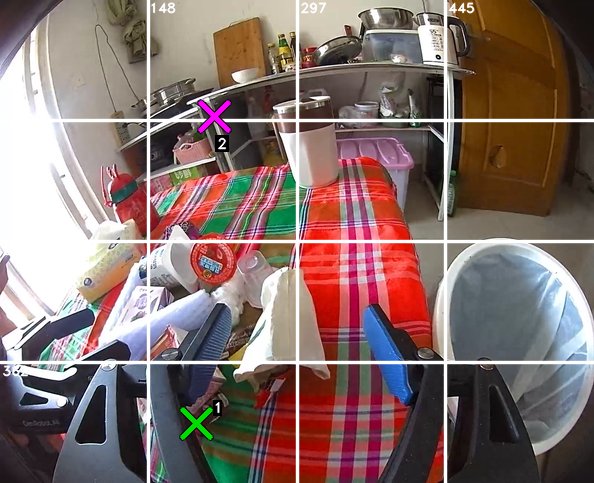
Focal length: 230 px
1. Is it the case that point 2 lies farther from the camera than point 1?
Yes
